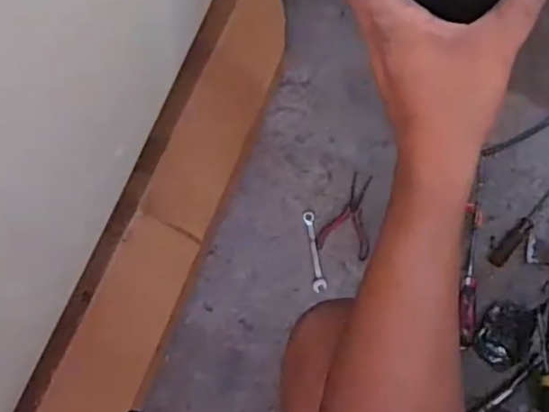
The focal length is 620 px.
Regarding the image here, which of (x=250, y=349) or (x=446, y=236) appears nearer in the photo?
(x=446, y=236)

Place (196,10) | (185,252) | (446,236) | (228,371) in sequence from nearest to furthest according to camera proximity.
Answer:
(446,236) < (196,10) < (185,252) < (228,371)

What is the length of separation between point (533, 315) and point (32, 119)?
77.9cm

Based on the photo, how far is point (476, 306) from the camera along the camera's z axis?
0.953 metres

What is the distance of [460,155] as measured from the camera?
36.5 cm

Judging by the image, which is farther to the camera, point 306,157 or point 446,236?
point 306,157

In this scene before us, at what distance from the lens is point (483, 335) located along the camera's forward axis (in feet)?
3.014

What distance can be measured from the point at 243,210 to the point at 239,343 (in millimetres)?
224

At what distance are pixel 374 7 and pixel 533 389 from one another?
73.8 centimetres

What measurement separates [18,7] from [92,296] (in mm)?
402

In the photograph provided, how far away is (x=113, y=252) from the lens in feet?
2.295

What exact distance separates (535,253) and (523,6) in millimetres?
712

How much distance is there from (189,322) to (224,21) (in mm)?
484

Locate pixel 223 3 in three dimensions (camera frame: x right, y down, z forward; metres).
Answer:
(-0.062, -0.248, 0.765)

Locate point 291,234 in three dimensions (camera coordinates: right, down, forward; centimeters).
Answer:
(2.8, 4.7, 102.6)

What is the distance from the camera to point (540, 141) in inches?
42.29

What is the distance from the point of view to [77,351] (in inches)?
26.58

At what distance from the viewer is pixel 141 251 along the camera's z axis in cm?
72.3

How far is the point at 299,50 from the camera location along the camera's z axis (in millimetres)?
1120

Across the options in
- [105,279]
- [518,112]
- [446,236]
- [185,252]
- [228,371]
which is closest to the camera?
[446,236]

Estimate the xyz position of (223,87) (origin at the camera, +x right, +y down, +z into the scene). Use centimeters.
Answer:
(-6.4, -14.8, 78.6)

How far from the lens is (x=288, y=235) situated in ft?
3.373

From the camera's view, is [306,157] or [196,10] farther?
[306,157]
